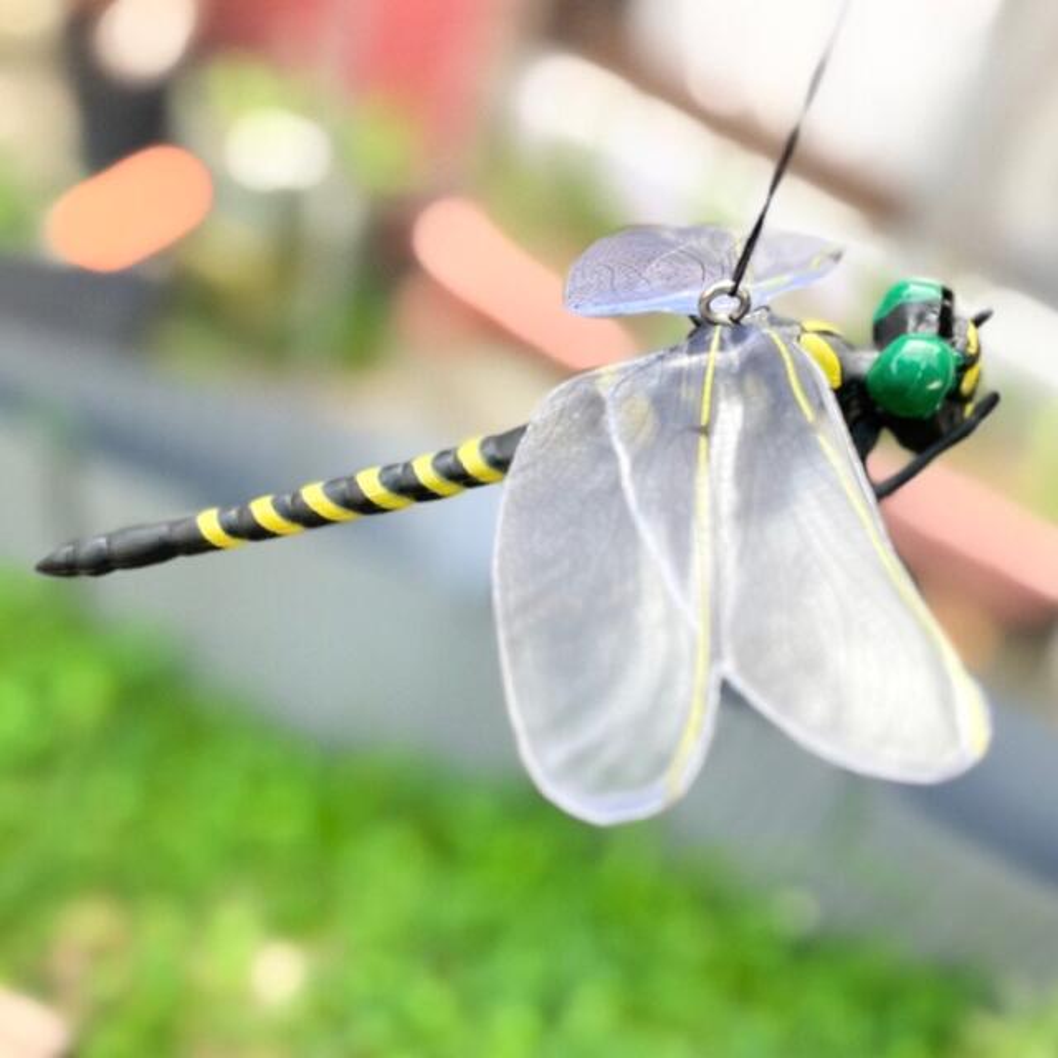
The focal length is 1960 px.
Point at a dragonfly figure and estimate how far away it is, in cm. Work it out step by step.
Location: (693, 531)
Endpoints: (45, 571), (991, 405)
Size in the image = √((991 − 45)² + (571 − 405)²) = 960 px
True size ≈ 11.5 cm
Depth = focal length × true size ÷ size in the image = 1960 × 11.5 ÷ 960 = 23.5 cm
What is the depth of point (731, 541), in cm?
23.4
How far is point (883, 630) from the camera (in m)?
0.224
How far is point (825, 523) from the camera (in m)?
0.232
